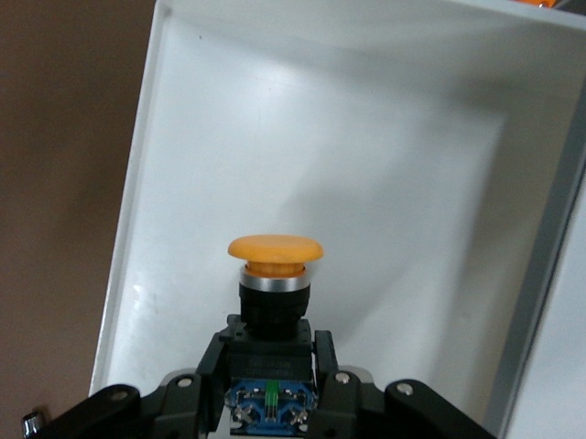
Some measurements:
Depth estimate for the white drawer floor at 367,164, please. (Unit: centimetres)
18.8

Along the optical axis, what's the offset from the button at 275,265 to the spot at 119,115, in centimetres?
25.4

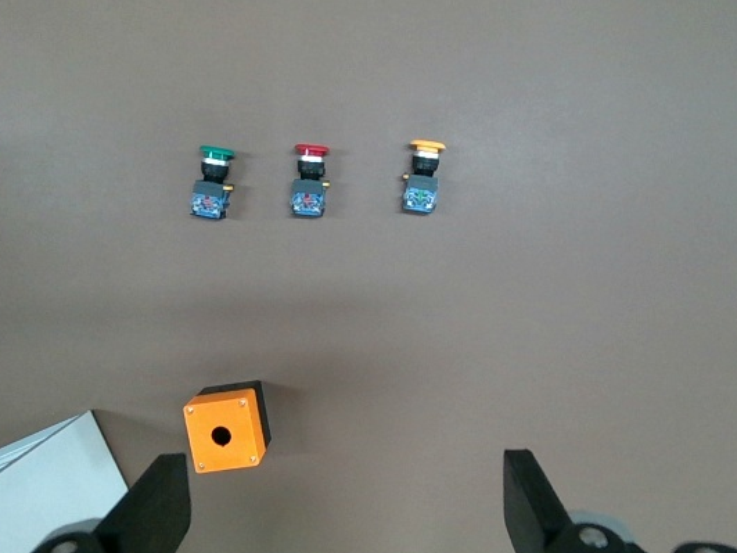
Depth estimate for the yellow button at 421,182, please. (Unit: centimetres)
58.1

